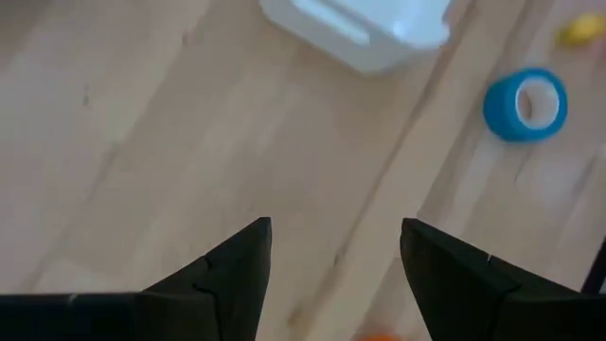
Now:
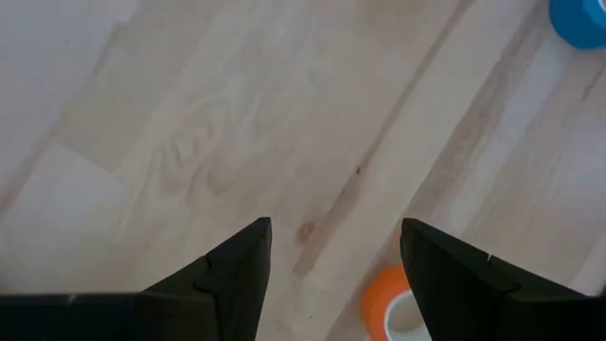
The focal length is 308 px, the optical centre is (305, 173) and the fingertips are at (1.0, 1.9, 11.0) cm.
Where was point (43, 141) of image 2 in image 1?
[46, 256]
